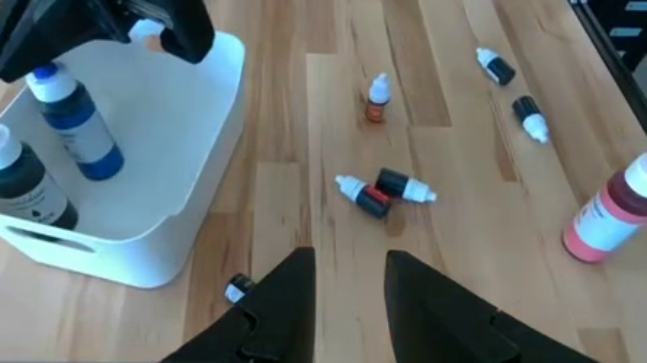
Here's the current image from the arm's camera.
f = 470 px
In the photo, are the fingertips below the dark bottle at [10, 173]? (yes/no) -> yes
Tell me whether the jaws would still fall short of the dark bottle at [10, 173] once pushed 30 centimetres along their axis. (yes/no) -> no
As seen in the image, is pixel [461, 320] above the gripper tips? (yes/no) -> no
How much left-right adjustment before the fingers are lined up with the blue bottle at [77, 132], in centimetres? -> left: 18.5
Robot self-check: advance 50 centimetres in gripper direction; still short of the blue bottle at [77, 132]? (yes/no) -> no
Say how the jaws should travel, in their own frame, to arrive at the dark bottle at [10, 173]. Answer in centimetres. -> left: 19.8, down: 3.1, forward: 17.6
